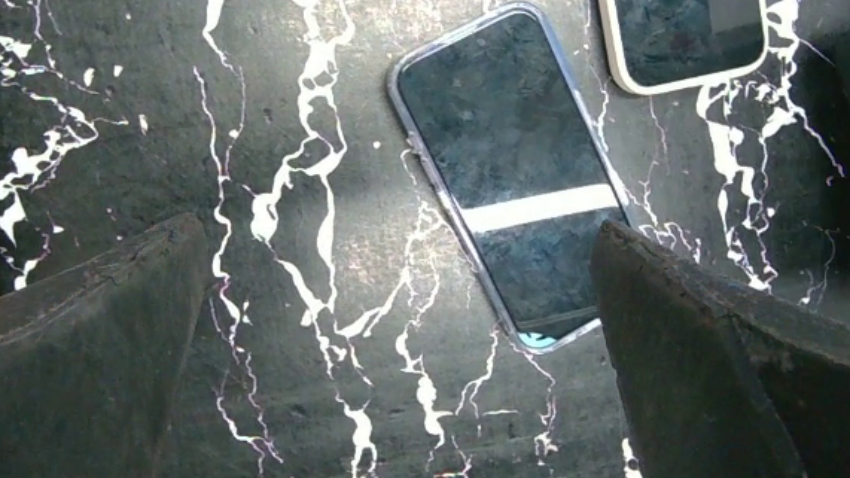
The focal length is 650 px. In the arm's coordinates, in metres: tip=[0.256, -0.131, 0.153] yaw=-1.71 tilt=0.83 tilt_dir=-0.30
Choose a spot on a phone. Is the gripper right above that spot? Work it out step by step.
Phone: at (490, 109)
Spot straight below the gripper: (349, 178)
Gap right in the picture ≈ 0.060 m
Gap up in the picture ≈ 0.030 m
Picture right, in the arm's axes = (cos(yaw), sin(yaw)) = (cos(-1.71), sin(-1.71)) = (-0.139, -0.990)
Picture up, in the arm's axes = (-sin(yaw), cos(yaw)) = (0.990, -0.139)
Move = gap right * picture right + gap up * picture up = 0.060 * (-0.139, -0.990) + 0.030 * (0.990, -0.139) = (0.021, -0.064) m
Target = tip + move = (0.256, -0.131) + (0.021, -0.064) = (0.277, -0.195) m
Length of the move = sqrt(0.021^2 + (-0.064)^2) = 0.067 m
Lined up (within 0.02 m)? 0.067 >= 0.02, so no
